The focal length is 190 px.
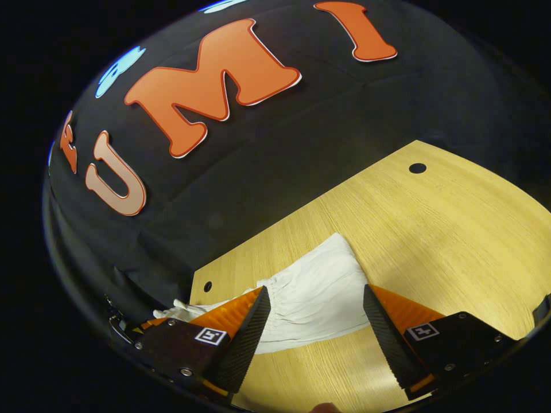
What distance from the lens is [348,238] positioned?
415mm

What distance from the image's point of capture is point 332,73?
31.8 cm

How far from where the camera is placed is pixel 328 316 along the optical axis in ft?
0.879

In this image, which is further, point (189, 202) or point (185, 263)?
point (185, 263)

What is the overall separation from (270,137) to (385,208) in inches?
13.90

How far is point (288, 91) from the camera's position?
348mm

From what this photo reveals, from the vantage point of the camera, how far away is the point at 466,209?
22.6 centimetres

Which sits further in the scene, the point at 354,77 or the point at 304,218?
the point at 304,218

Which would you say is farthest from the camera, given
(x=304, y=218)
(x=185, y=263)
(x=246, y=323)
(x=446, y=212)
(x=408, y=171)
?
(x=185, y=263)

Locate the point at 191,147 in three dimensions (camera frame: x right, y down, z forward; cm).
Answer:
(-21.6, -16.3, 40.4)

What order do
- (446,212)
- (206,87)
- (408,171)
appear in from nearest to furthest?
(446,212) < (206,87) < (408,171)

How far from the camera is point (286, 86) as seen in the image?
0.336 meters

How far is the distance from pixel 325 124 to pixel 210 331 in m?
0.494

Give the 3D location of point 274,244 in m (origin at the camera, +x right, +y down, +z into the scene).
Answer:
(-0.007, 0.137, 0.574)

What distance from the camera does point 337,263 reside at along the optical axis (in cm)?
33.2

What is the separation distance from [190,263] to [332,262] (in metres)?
0.623

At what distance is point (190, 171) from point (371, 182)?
0.521m

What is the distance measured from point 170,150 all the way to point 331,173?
467mm

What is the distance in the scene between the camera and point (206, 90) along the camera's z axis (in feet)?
1.033

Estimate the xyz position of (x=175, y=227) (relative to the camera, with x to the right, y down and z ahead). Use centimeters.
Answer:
(-35.0, 7.7, 56.8)

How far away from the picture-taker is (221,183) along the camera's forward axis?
0.493 m

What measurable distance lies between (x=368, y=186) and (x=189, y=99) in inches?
21.91
